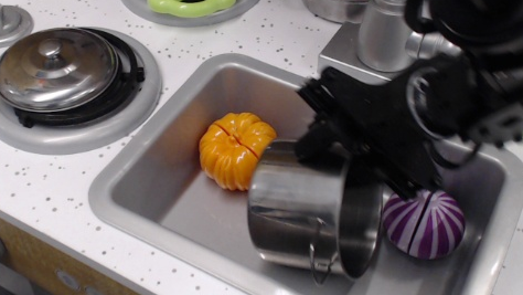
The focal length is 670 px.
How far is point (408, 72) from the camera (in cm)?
39.0
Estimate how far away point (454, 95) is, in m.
0.333
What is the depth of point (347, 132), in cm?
40.7
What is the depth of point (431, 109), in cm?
34.6
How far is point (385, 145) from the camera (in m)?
0.386
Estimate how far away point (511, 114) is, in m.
0.310
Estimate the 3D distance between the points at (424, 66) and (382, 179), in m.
0.074
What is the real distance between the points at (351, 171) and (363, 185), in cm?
1.5
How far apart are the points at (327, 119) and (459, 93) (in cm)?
8.9
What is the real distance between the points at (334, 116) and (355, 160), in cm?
5.4
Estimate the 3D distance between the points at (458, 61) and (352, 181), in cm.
11.9
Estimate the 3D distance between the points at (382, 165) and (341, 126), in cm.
3.7
